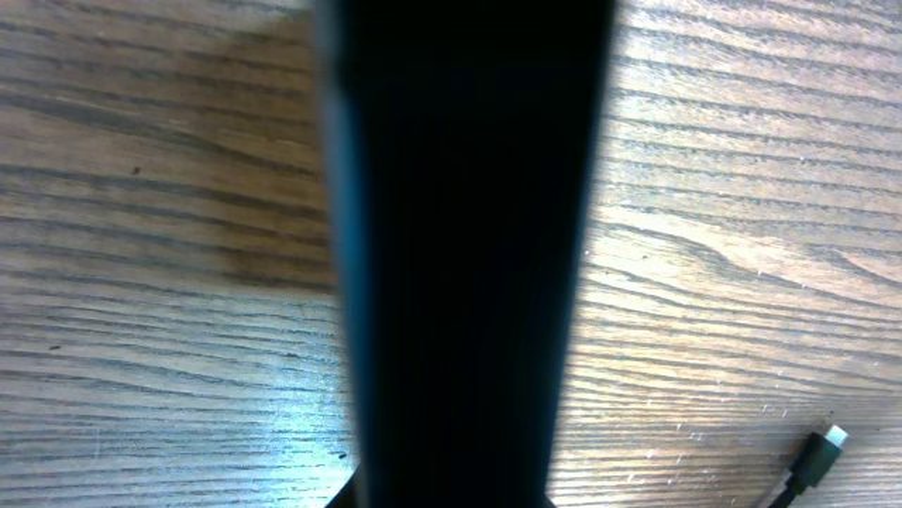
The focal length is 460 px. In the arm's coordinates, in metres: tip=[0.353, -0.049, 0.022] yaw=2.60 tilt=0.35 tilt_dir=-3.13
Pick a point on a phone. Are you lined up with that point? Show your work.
Phone: pixel (465, 254)
Going straight down, the gripper lands at: (413, 346)
Gap right in the picture ≈ 0.014 m
Gap up in the picture ≈ 0.025 m
Picture right, in the arm's axes = (cos(yaw), sin(yaw)) = (cos(2.60), sin(2.60)) = (-0.857, 0.516)
Picture up, in the arm's axes = (-sin(yaw), cos(yaw)) = (-0.516, -0.857)
Move = gap right · picture right + gap up · picture up = 0.014 · (-0.857, 0.516) + 0.025 · (-0.516, -0.857) = (-0.025, -0.014) m
Goal = tip + move = (0.353, -0.049) + (-0.025, -0.014) = (0.328, -0.063) m
Distance to move = √((-0.025)² + (-0.014)²) = 0.029 m
Lined up (within 0.02 m)? 0.029 ≥ 0.02, so no
